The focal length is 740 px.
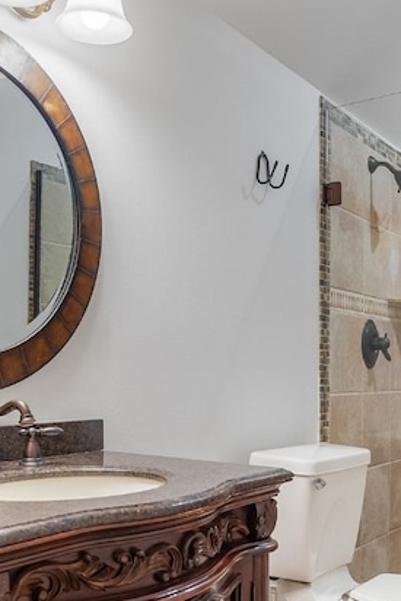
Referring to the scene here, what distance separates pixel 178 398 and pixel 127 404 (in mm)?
217

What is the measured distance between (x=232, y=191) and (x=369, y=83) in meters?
0.97

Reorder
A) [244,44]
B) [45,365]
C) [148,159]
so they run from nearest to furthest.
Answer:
[45,365], [148,159], [244,44]

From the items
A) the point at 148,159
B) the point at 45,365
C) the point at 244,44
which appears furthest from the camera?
the point at 244,44

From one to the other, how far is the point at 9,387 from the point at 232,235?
0.97 m

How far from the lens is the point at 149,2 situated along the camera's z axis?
2.09 metres

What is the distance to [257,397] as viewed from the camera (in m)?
2.37

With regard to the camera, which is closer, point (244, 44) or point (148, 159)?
point (148, 159)

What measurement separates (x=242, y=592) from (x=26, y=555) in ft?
1.89

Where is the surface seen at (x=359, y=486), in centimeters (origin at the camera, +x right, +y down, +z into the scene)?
(52, 61, 234)

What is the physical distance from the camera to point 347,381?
9.41 feet

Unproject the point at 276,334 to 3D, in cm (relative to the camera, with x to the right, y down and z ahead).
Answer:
(25, 12, 248)

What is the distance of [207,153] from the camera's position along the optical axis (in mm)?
2247

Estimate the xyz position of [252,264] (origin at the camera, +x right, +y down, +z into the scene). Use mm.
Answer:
(167, -105, 2393)

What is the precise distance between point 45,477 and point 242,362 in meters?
1.03

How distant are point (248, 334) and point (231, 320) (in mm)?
105

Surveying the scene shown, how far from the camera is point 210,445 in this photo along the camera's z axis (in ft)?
7.07

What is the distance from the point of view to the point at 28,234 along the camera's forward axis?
5.46 feet

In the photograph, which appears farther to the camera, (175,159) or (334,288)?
(334,288)

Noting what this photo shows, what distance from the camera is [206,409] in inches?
84.6

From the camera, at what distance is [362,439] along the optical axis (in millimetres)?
2914

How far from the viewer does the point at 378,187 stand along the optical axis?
10.4 feet

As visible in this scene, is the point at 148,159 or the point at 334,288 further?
the point at 334,288
